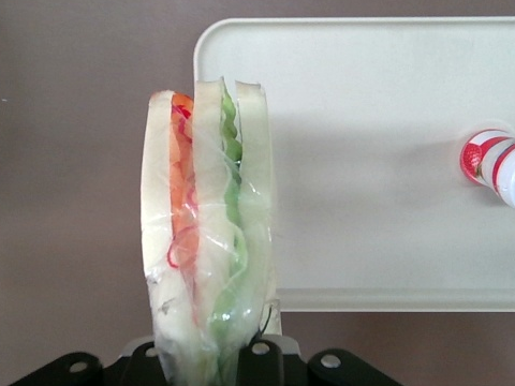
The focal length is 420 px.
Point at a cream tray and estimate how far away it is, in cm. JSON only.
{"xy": [370, 169], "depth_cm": 36.8}
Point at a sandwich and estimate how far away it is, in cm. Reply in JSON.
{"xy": [206, 234], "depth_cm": 12.8}
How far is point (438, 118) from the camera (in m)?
0.36
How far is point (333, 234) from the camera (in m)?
0.38
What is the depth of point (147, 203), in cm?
13.7
